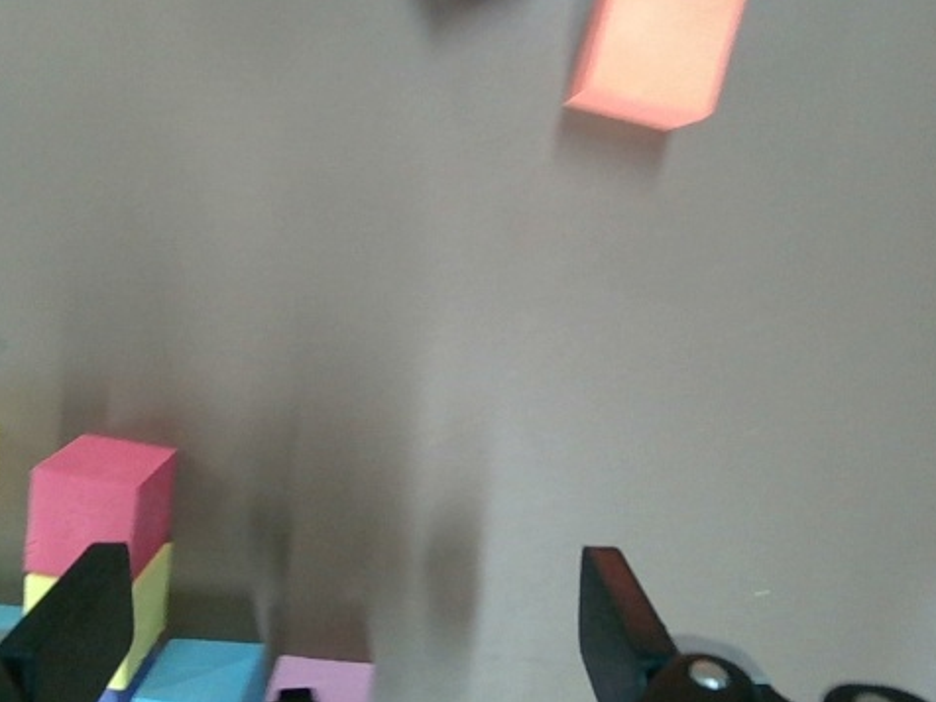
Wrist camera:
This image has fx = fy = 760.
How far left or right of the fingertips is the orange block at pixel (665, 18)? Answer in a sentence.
With respect to the gripper tips, the lateral displacement of the orange block at pixel (665, 18) is 134 mm to the right.
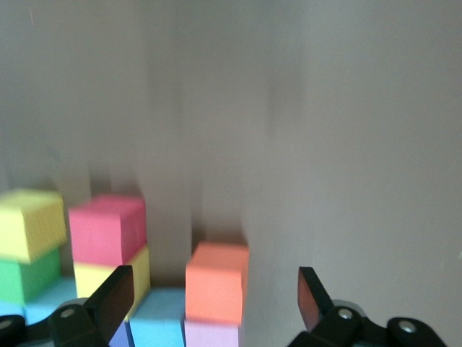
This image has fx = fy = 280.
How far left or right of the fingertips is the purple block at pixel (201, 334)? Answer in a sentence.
With respect to the gripper tips, the lateral displacement of the purple block at pixel (201, 334) is 23 mm to the left.
